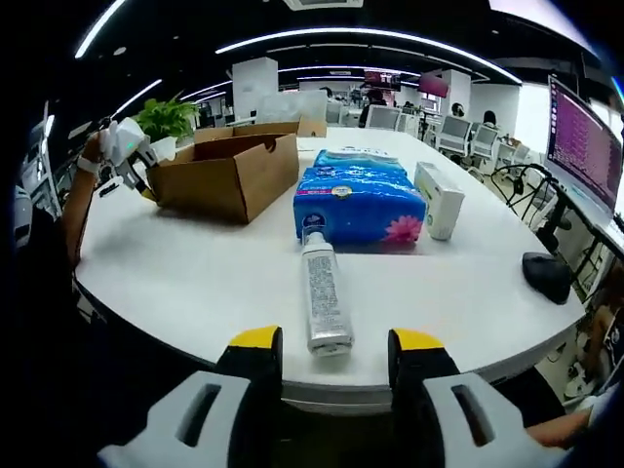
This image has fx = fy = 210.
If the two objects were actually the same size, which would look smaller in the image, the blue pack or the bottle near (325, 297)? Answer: the blue pack
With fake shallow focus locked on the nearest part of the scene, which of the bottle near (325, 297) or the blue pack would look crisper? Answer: the bottle
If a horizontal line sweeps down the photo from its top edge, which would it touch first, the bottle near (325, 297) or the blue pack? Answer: the blue pack
